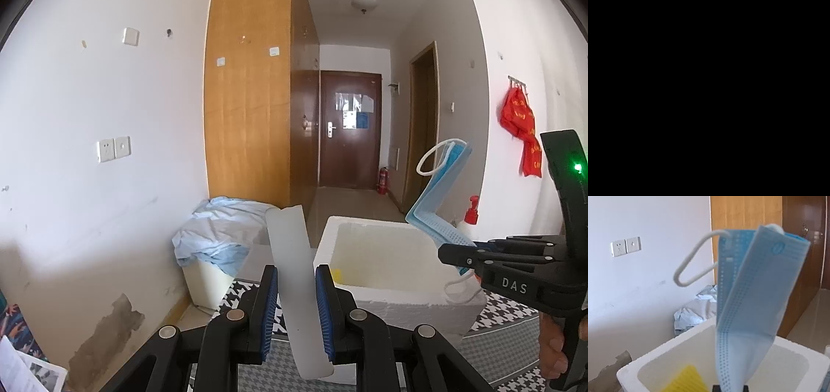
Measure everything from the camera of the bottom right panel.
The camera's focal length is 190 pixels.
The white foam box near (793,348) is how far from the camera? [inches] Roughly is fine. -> 8 in
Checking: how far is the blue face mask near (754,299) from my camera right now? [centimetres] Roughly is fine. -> 10 cm
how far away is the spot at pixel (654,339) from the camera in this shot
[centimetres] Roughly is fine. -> 123 cm
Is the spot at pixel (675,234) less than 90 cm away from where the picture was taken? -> no
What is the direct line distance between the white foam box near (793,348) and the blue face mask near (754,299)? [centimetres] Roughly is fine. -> 13 cm
